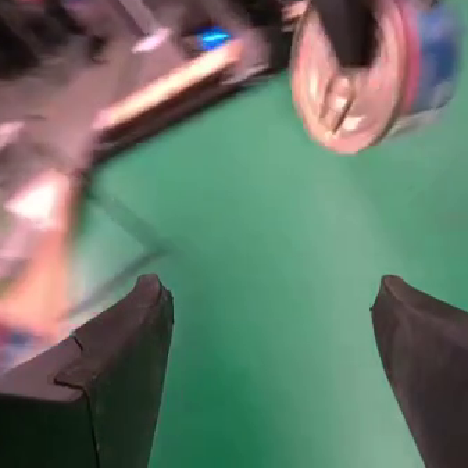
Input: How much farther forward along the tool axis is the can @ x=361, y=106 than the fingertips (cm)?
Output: About 14.6 centimeters
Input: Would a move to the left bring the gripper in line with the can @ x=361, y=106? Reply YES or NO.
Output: NO
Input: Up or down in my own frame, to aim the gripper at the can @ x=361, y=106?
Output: Up
